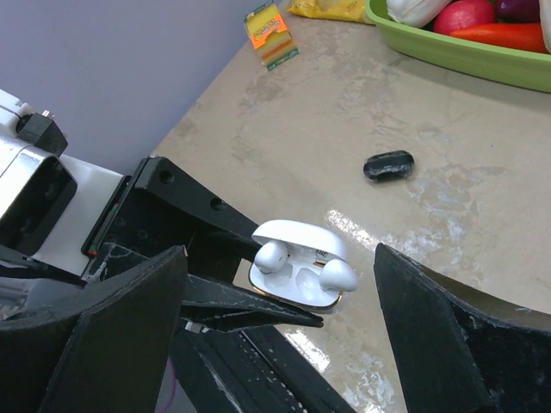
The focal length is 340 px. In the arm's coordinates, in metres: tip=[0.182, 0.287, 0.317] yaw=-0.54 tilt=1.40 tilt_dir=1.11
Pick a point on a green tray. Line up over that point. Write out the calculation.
Green tray: at (517, 68)
Where the gripper would land: (305, 273)
Error right in the image: about 0.203 m
Error up in the image: about 0.290 m
Image right, in the arm's axes = (cos(yaw), sin(yaw)) = (cos(-0.54), sin(-0.54)) = (0.858, -0.514)
Image up, in the arm's axes = (-sin(yaw), cos(yaw)) = (0.514, 0.858)
Move = error right * image right + error up * image up = 0.203 * (0.858, -0.514) + 0.290 * (0.514, 0.858) = (0.323, 0.144) m
Goal = tip + move = (0.182, 0.287) + (0.323, 0.144) = (0.505, 0.431) m
Distance to move = sqrt(0.323^2 + 0.144^2) = 0.354 m
Lined up to begin with (within 0.02 m)? 0.354 >= 0.02, so no
